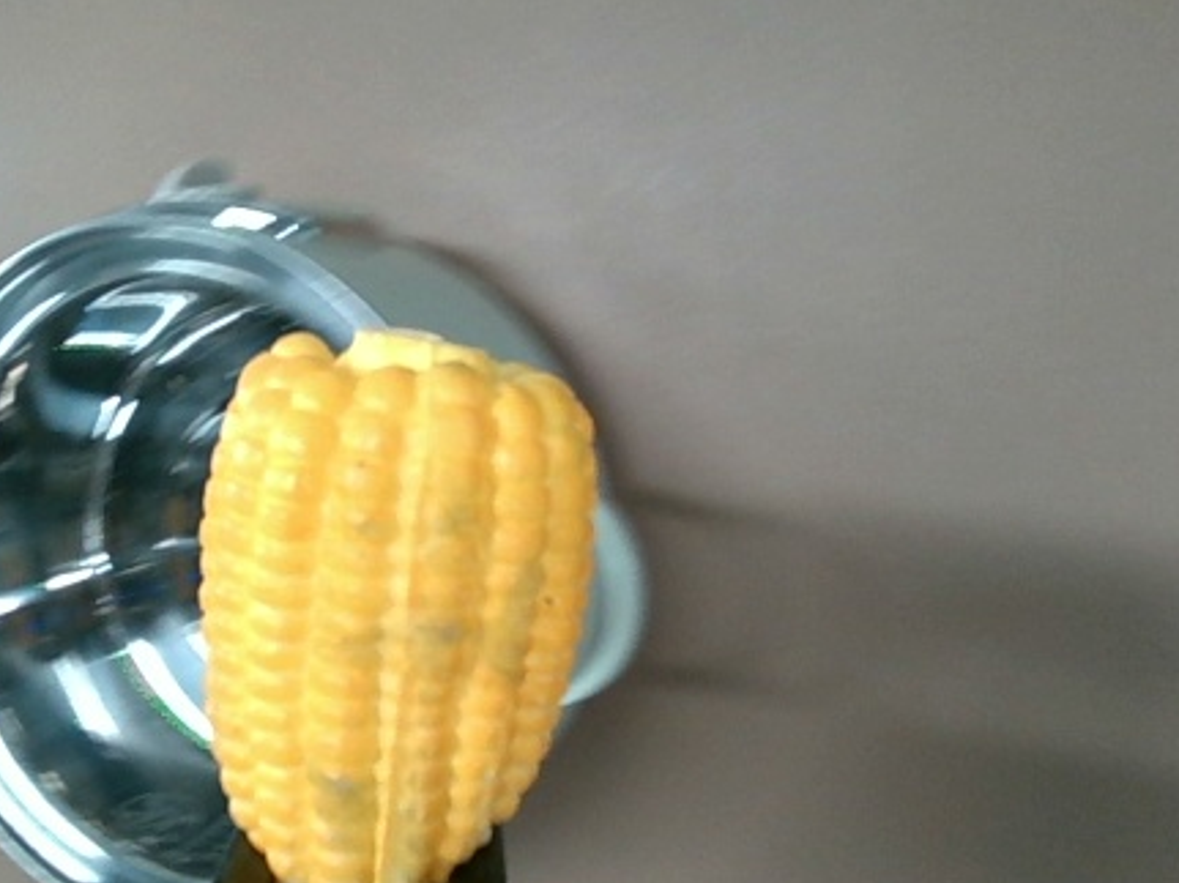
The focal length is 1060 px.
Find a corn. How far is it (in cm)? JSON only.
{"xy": [400, 490], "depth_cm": 12.3}
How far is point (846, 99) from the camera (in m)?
0.36
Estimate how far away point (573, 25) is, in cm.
40.0
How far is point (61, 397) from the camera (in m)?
0.39
